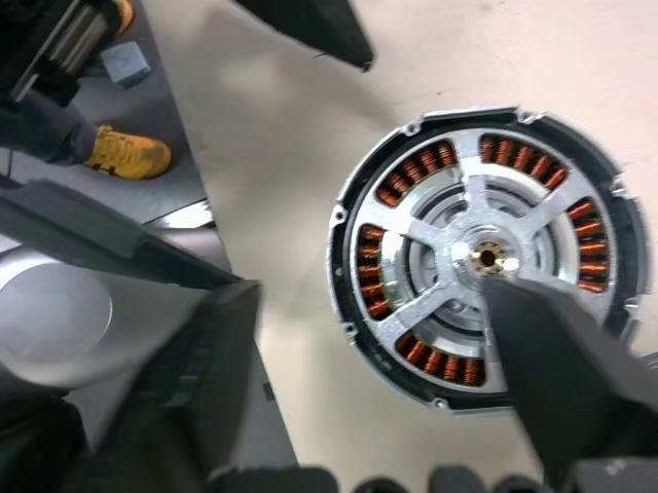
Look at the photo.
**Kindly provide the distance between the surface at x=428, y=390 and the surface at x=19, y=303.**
Roughly 0.26 m.

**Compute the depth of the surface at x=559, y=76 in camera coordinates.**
Roughly 0.17 m.

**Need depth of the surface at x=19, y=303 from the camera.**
Roughly 0.25 m.

